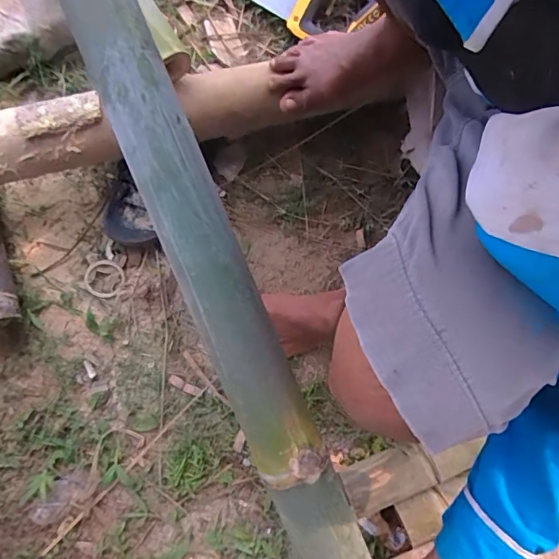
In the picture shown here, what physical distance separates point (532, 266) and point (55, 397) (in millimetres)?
716

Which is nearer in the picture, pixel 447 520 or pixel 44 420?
pixel 447 520

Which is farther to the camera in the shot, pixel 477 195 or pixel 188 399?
pixel 188 399

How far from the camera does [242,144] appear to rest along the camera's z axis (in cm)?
73.4

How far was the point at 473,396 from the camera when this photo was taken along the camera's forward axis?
197 millimetres

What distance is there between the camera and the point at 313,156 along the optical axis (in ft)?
2.385

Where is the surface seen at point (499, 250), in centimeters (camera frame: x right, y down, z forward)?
(9.2, -1.2, 19.2)

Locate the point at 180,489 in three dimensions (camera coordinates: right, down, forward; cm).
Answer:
(-14.6, 30.8, 67.3)

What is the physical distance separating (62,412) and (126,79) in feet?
1.773

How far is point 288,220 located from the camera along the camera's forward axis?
2.362ft

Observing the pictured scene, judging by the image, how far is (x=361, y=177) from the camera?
28.40 inches

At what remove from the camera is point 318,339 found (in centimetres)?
67.5

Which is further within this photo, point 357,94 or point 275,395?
point 357,94

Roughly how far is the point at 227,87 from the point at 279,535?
25.31 inches

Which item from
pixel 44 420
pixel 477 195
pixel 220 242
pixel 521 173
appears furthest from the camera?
pixel 44 420

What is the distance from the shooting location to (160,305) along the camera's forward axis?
2.344 ft

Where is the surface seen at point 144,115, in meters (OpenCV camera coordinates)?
(-0.100, -0.121, 0.342)

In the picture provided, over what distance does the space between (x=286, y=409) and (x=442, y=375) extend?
0.188m

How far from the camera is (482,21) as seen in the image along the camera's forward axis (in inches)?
6.36

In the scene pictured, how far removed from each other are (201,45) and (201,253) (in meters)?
0.537

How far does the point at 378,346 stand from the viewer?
0.207 m

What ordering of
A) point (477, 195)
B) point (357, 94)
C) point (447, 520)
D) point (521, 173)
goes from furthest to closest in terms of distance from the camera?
point (357, 94)
point (447, 520)
point (477, 195)
point (521, 173)

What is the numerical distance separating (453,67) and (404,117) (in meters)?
0.300
